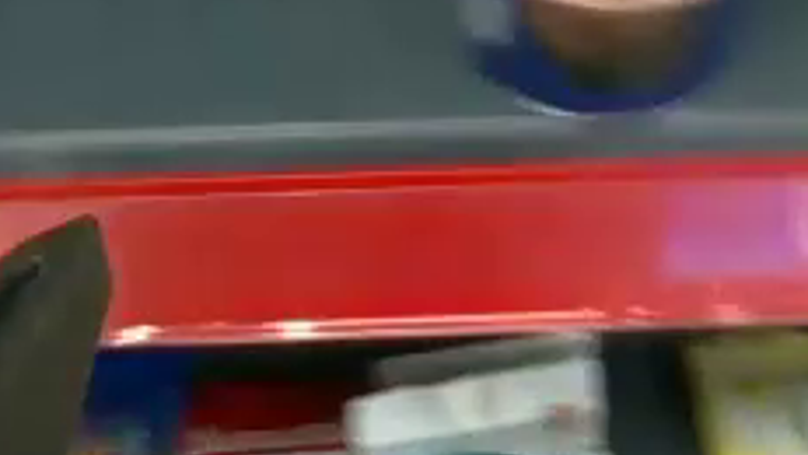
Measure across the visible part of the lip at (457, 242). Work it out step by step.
True size ≈ 3.8 cm
Endpoints: (455, 168), (460, 329)
Size in pixels = √((460 - 455)² + (329 - 168)²) = 161 px
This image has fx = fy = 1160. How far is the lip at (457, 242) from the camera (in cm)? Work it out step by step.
Distance = focal length × true size / size in pixels = 1160 × 3.8 / 161 = 27.4 cm
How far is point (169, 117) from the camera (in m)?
0.268
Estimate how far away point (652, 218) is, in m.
0.267
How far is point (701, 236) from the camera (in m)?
0.269
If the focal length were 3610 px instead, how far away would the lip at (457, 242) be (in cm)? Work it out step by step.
Distance = focal length × true size / size in pixels = 3610 × 3.8 / 161 = 85.2 cm
